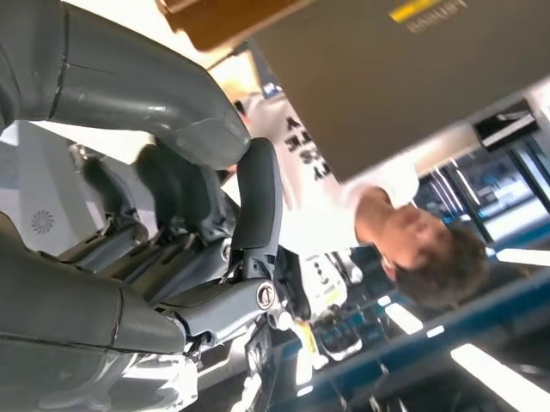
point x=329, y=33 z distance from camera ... 42 cm
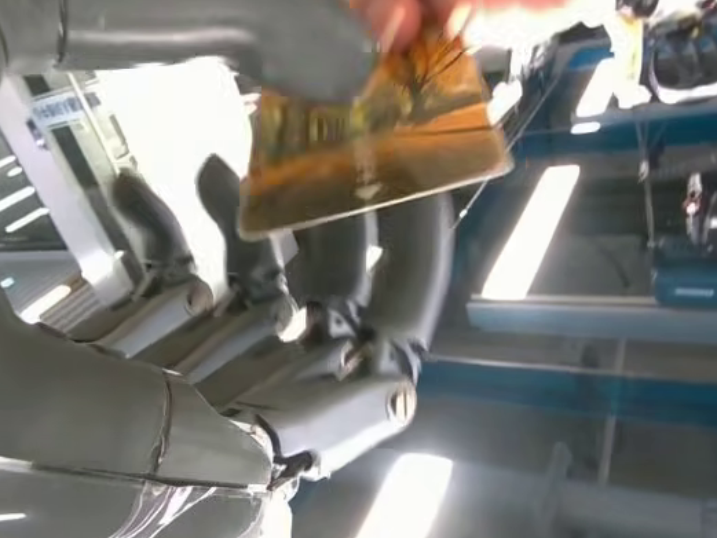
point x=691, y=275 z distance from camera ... 204 cm
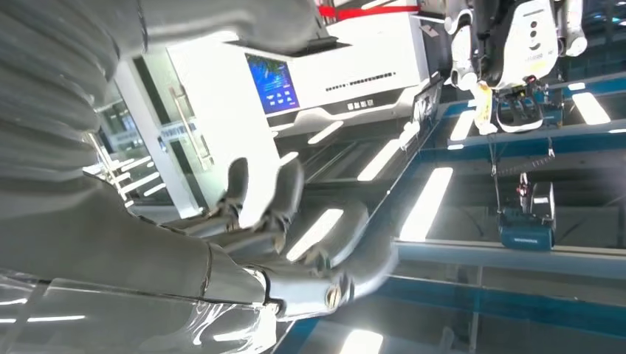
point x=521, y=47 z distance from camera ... 153 cm
